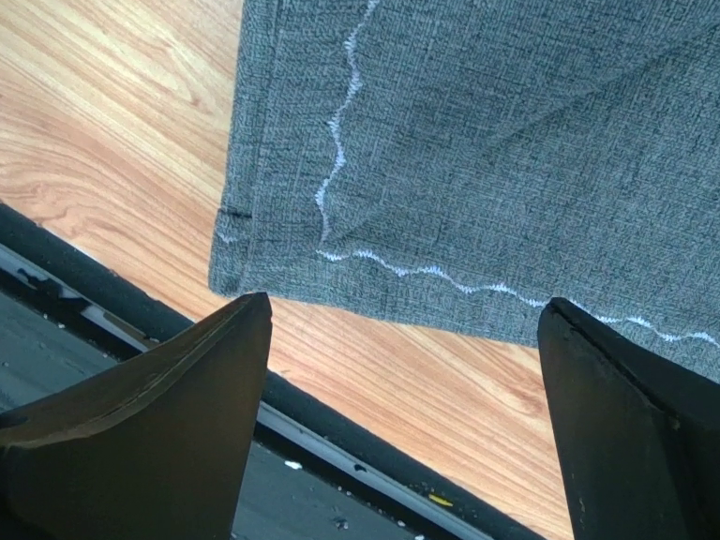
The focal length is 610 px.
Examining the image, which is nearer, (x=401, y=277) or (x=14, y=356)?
(x=401, y=277)

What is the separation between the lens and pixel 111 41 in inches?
7.12

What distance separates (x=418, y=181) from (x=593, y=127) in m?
0.05

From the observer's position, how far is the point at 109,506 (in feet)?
0.24

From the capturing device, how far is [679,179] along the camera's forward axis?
16.9cm

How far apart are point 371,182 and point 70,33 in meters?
0.10

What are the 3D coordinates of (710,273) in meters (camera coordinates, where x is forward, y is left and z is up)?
(0.183, -0.111, -0.001)

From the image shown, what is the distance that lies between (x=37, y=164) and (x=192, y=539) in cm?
15.8

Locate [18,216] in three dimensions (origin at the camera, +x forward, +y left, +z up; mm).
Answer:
(228, 124, 20)

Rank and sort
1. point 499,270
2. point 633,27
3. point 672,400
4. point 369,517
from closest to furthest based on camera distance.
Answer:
point 672,400
point 633,27
point 499,270
point 369,517

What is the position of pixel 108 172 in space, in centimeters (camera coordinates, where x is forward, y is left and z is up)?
(20.7, 8.4, 3.3)

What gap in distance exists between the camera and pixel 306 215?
187mm

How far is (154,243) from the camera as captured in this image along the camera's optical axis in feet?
0.72

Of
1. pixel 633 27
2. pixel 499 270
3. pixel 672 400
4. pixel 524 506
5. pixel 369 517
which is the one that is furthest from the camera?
pixel 369 517

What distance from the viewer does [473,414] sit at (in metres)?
0.24

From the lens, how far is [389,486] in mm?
278

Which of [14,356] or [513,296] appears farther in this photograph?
[14,356]

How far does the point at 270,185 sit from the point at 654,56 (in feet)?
0.37

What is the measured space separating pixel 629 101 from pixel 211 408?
5.22 inches

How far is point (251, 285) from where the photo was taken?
20.4cm

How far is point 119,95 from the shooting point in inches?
7.49

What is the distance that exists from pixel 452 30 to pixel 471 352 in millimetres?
115

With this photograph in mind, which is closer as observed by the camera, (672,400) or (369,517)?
(672,400)
